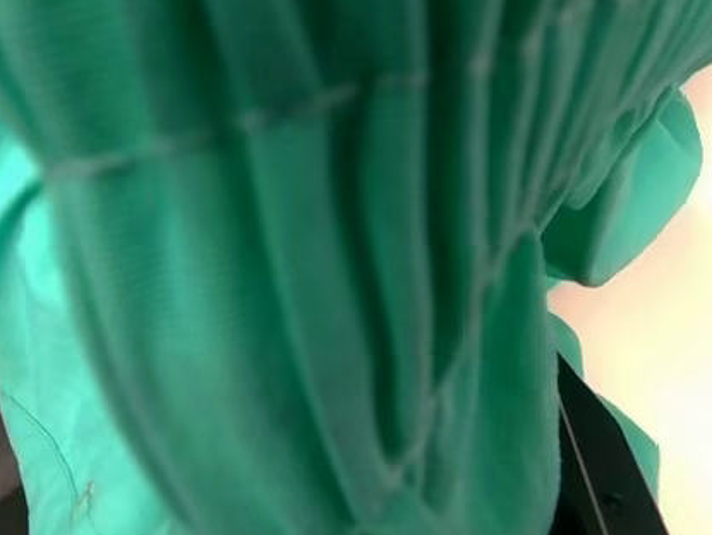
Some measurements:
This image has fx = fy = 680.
Q1. Tell me how far into the scene pixel [98, 120] sits, measured from the camera.
A1. 1.9 inches

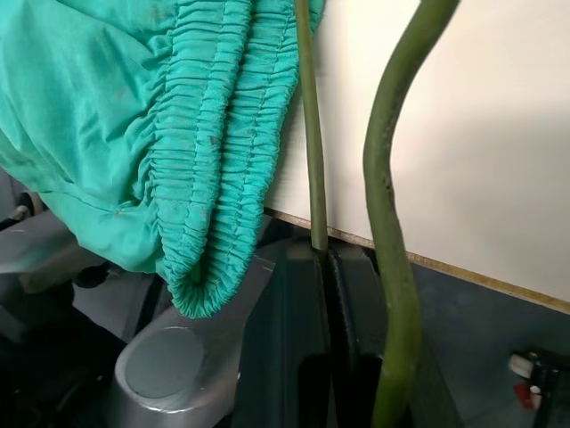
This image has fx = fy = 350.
Q2. Tell me how far into the scene pixel [355, 61] sits, measured from the camera.
A2. 3.6 inches

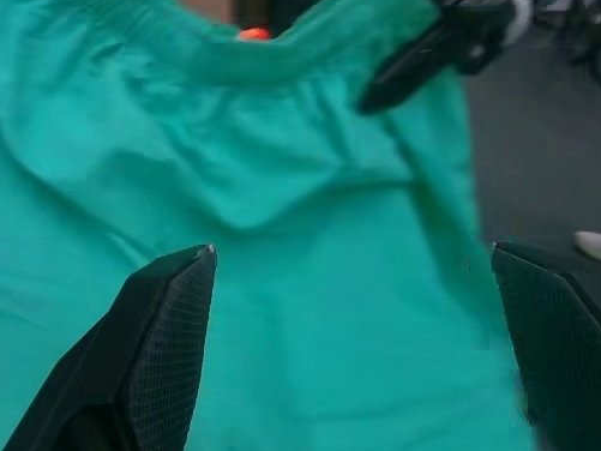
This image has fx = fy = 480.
Q3. Tell me how far into the scene pixel [557, 394] sits, measured from the camera.
A3. 3.1 inches

